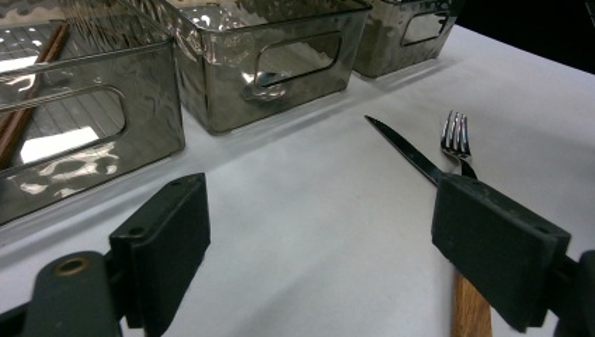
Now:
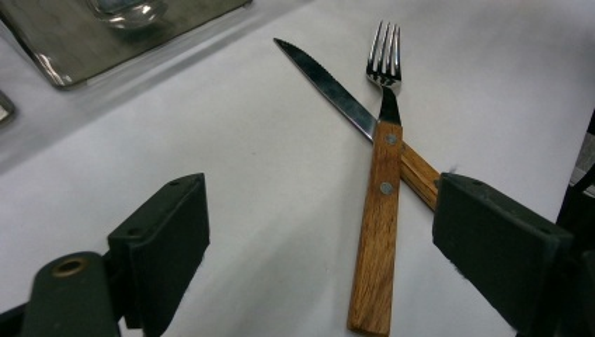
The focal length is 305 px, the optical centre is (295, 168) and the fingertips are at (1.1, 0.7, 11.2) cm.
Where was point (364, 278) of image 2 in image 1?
[465, 301]
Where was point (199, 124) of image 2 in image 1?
[314, 170]
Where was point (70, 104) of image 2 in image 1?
[220, 145]
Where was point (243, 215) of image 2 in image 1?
[354, 242]
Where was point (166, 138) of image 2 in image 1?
[290, 177]
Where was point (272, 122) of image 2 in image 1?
[370, 176]
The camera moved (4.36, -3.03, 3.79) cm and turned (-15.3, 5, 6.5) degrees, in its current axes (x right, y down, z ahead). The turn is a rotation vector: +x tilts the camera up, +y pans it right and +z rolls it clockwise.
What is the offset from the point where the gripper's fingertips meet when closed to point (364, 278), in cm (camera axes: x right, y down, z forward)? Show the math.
In image 1: (465, 301)
Lens distortion: small
With the camera's turn undone = (465, 301) rotated by (15.3, -5, -6.5) degrees = (430, 193)
Disparity in y = 193 - 278 = -85 px
Pixels from centre = 193 - 168 = 25 px
Depth = (focal length · move down - pixels from centre · move ahead) / disparity = (305 · (-3.03) - 25 · 3.79) / (-85) = (-924.15 - 94.75) / (-85) = -1018.9 / (-85) = 12.0 cm
Right of the camera = (x - centre x) · depth / focal length = (364 - 295) · 12.0 / 305 = 2.7 cm
Down from the camera = (y - centre y) · depth / focal length = (278 - 168) · 12.0 / 305 = 4.3 cm
Offset = (right, down, depth) - fingertips = (2.7, 4.3, 12.0) - (1.1, 0.7, 11.2) = (1.6, 3.6, 0.8) cm
Between the fingers? no
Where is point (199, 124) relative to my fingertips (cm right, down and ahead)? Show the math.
In image 1: (314, 170)
Lens distortion: small
With the camera's turn undone = (314, 170) rotated by (15.3, -5, -6.5) degrees = (283, 86)
Disparity in x = 283 - 199 = 84 px
Pixels from centre = 283 - 295 = -12 px
Depth = (focal length · move right - pixels from centre · move ahead) / disparity = (305 · 4.36 - (-12) · 3.79) / 84 = (1329.8 - (-45.48)) / 84 = 1375.28 / 84 = 16.4 cm
Right of the camera = (x - centre x) · depth / focal length = (199 - 295) · 16.4 / 305 = -5.2 cm
Down from the camera = (y - centre y) · depth / focal length = (124 - 168) · 16.4 / 305 = -2.4 cm
Offset = (right, down, depth) - fingertips = (-5.2, -2.4, 16.4) - (1.1, 0.7, 11.2) = (-6.3, -3.1, 5.2) cm
Between the fingers? no
